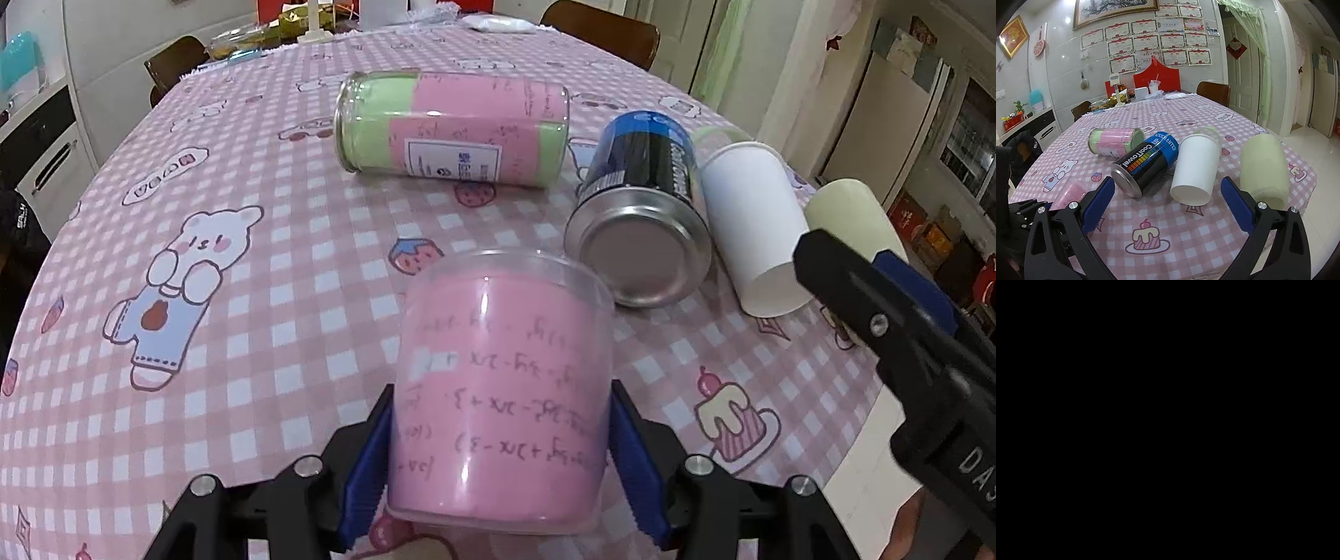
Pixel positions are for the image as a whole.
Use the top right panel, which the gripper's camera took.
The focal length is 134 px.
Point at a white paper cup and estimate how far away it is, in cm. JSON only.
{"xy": [1196, 170], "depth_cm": 15.7}
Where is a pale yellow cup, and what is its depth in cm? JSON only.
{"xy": [1265, 170], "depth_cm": 11.9}
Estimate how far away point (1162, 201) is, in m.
0.18
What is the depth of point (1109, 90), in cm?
108.2
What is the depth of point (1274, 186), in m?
0.10
